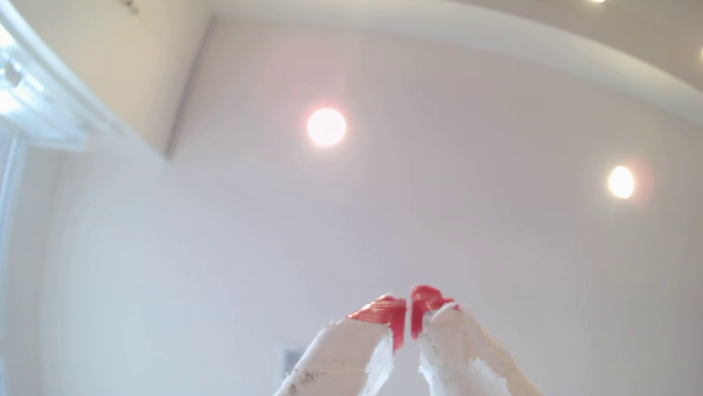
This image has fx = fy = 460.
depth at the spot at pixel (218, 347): 1051 mm
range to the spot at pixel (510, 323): 1078 mm
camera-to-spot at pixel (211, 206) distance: 1093 mm
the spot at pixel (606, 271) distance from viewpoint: 1104 mm
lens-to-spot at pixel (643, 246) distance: 1118 mm
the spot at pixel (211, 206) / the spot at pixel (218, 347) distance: 365 mm
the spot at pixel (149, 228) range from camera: 1082 mm
